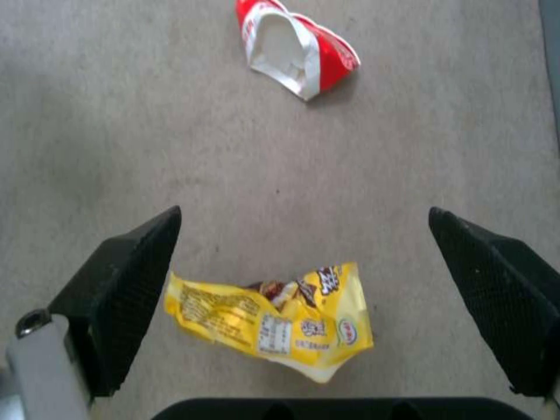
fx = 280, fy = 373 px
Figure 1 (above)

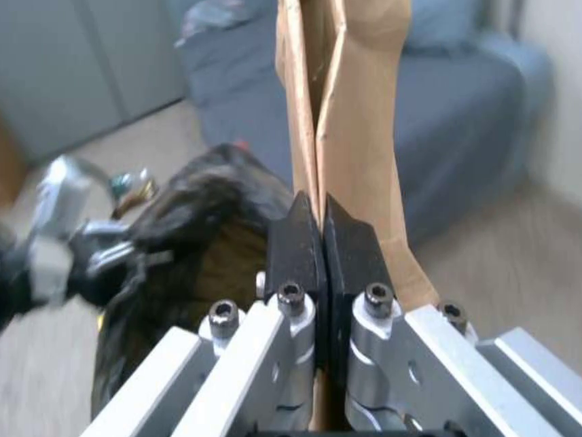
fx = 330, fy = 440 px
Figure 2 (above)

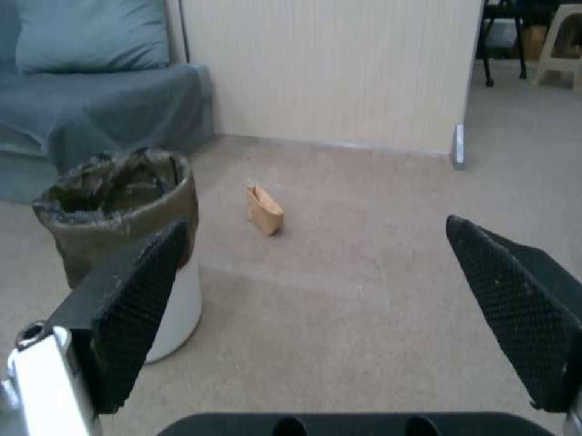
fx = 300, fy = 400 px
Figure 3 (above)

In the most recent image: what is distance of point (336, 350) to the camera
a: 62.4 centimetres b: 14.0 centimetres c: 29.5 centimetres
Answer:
a
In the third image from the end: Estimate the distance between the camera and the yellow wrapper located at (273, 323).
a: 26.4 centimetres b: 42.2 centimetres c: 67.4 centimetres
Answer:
a
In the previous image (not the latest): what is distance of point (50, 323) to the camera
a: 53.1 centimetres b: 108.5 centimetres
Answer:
b
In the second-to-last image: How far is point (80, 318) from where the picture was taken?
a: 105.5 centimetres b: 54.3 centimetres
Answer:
a
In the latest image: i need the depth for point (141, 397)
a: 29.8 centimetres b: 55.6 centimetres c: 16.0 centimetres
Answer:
b
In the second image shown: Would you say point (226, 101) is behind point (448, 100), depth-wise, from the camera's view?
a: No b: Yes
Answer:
b
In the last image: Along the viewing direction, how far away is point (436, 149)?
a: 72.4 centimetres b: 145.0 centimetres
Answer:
b
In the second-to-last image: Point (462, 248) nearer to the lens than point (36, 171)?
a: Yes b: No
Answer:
a
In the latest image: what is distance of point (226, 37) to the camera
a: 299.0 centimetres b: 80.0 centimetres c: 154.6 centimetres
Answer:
c
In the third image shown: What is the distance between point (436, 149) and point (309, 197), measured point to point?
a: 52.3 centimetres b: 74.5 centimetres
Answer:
b
